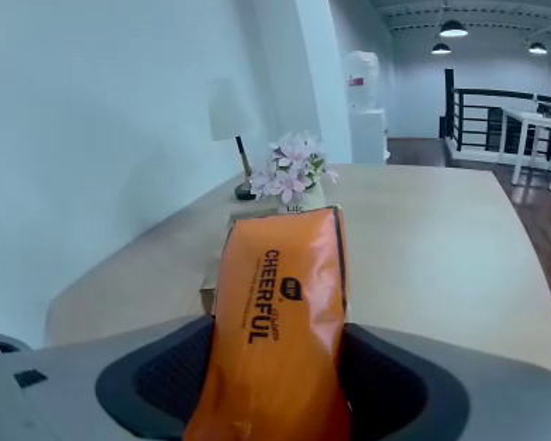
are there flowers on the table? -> yes, pink ones
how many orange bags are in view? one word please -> one
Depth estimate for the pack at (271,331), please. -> 0.095 m
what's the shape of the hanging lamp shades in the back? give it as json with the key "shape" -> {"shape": "dome"}
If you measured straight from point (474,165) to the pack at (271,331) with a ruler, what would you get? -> 3.257 m
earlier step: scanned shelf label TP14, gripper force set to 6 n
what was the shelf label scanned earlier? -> the shelf label scanned earlier was TP14.
